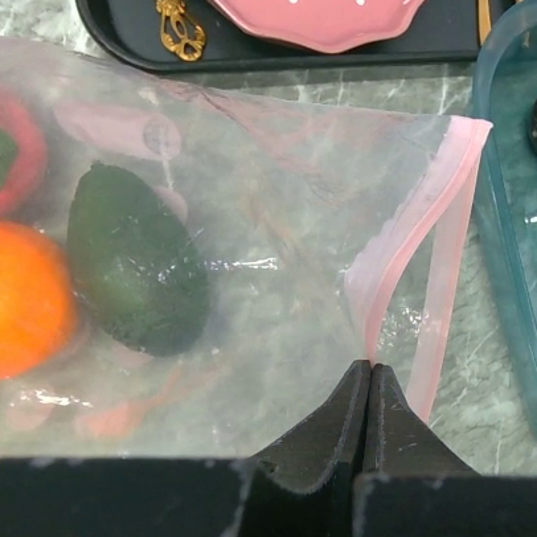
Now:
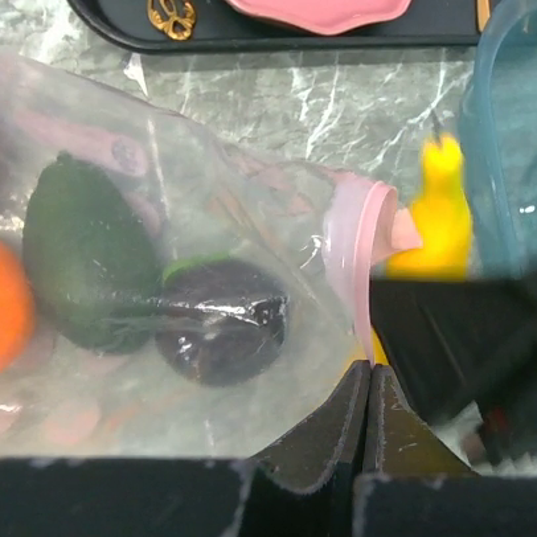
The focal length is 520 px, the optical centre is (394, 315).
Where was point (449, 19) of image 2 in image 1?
[450, 35]
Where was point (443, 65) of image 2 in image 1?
[446, 80]
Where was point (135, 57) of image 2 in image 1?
[148, 78]
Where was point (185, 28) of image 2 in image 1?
[196, 50]
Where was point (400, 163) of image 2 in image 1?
[403, 175]
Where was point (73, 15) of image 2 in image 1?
[91, 40]
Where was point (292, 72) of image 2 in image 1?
[298, 89]
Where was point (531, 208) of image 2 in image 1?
[535, 218]
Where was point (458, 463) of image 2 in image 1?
on the gripper
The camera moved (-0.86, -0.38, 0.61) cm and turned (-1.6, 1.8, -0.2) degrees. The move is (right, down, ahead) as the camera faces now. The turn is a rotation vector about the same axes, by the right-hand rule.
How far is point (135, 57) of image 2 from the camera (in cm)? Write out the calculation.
Same point in image 1: (148, 78)
Lens distortion: small
Without the rotation = (148, 78) rotated by (1.6, -1.8, 0.2) degrees = (125, 55)
Shift in x = 125 − 135 = -10 px
Pixels from centre = 125 − 394 = -269 px
Depth = (focal length × move right − pixels from centre × move ahead) ÷ shift = (520 × (-0.86) − (-269) × 0.61) ÷ (-10) = (-447.2 − (-164.09)) ÷ (-10) = -283.11 ÷ (-10) = 28.3 cm
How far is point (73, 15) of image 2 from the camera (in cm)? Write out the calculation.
Same point in image 1: (91, 40)
Lens distortion: too large to triangulate
Estimated depth ≈ 27.8 cm
